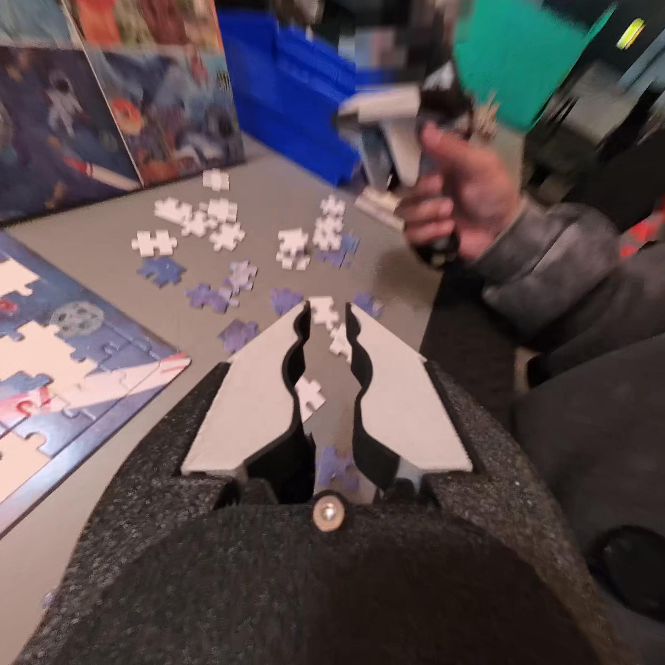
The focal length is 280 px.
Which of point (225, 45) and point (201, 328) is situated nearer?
point (201, 328)

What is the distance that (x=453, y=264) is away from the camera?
0.405m

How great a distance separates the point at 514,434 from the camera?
252 millimetres

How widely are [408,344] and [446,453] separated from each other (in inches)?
9.97

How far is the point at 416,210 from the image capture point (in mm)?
261

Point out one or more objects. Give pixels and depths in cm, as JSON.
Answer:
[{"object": "partly joined puzzle", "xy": [72, 360], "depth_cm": 20.4}, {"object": "grey table", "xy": [108, 251], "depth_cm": 26.2}, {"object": "puzzle box", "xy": [72, 126], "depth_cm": 25.4}, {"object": "dark sleeve", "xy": [557, 259], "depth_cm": 27.5}]

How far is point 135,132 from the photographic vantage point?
0.293 metres

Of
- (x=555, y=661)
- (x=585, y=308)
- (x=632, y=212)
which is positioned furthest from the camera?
(x=632, y=212)

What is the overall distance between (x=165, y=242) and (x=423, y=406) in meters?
0.308

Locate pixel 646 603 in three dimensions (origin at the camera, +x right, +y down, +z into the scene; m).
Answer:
(0.142, 0.122, 0.126)

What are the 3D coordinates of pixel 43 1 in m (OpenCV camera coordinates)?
(-0.225, -0.258, 0.218)

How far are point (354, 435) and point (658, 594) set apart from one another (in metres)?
0.172

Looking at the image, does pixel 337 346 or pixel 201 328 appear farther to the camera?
pixel 337 346

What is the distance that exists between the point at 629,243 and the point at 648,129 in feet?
13.370

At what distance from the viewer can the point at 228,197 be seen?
0.356m

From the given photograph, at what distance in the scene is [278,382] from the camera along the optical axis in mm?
86

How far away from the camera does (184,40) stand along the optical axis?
0.298 m

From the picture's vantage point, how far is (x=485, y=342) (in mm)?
315
